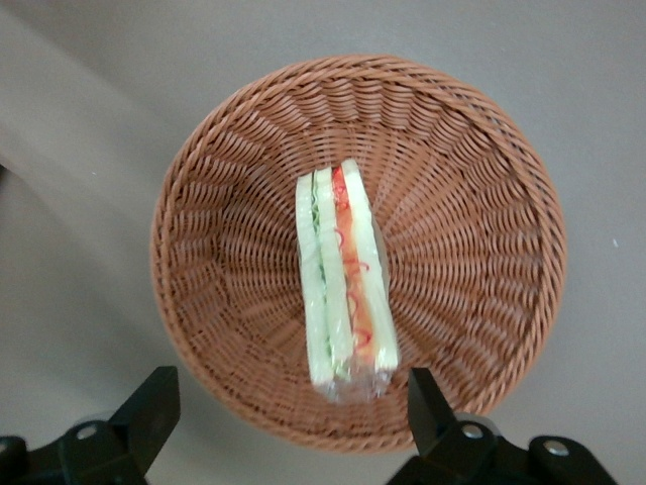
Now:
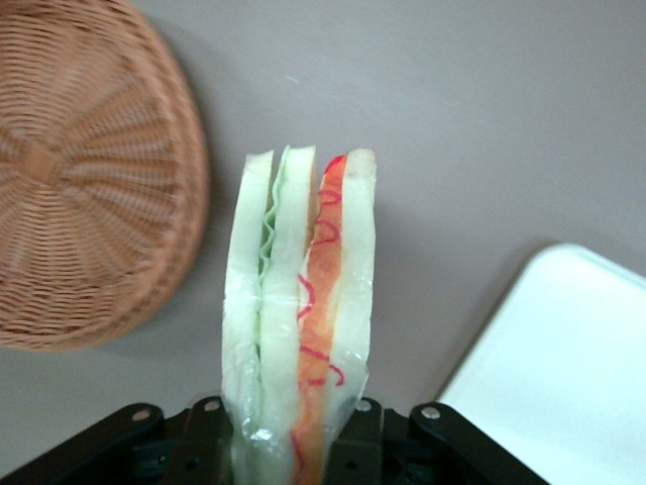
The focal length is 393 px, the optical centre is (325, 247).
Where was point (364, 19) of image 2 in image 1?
out of view
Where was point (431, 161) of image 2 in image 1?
out of view
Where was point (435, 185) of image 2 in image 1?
out of view
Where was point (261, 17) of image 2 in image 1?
[612, 183]
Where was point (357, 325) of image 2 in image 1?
moved
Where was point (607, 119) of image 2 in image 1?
out of view
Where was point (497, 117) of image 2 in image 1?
out of view
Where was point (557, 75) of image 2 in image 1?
out of view
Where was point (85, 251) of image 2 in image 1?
hidden
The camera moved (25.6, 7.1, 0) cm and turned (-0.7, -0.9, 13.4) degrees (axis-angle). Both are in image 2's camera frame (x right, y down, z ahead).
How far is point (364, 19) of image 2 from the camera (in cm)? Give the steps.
Match in image 1: out of view, so can't triangulate
Depth ≈ 29.3 cm
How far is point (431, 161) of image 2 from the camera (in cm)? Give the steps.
Match in image 1: out of view, so can't triangulate
Depth ≈ 31.8 cm
